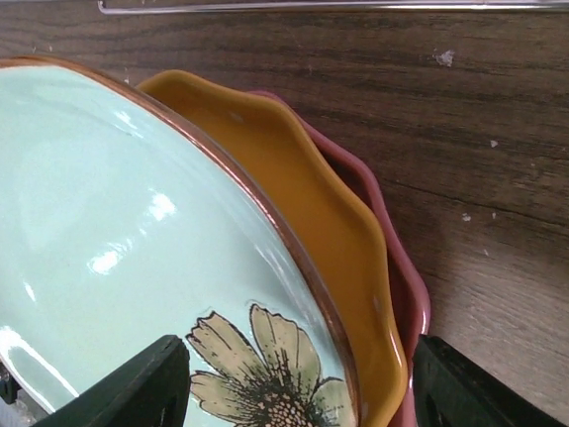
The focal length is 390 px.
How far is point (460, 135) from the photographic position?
137mm

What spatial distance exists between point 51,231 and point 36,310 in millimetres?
51

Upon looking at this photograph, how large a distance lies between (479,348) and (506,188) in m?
0.059

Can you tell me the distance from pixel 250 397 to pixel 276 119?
101 mm

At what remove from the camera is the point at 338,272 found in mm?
129

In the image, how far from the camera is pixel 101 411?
58 millimetres

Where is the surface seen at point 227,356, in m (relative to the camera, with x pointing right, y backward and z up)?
(-0.021, -0.139, -0.051)

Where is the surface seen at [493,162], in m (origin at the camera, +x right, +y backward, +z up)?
(0.072, -0.131, 0.017)

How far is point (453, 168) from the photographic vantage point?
13.9cm

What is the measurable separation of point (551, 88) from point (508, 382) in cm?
10.1

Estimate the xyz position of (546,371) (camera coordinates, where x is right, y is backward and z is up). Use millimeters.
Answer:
(89, -127, -54)

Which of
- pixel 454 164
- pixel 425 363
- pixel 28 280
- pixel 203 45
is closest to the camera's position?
pixel 425 363

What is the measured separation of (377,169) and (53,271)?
145mm

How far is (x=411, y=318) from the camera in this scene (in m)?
0.135

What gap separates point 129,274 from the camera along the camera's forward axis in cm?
14.8

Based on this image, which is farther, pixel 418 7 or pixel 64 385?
pixel 64 385

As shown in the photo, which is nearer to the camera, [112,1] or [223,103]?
[223,103]

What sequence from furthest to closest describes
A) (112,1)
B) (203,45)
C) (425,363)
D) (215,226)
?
(112,1)
(203,45)
(215,226)
(425,363)

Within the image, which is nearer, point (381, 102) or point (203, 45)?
point (381, 102)

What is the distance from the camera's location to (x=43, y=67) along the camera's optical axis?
0.106 metres

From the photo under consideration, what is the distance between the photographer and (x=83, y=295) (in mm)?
167

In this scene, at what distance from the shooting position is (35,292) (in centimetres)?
17.9
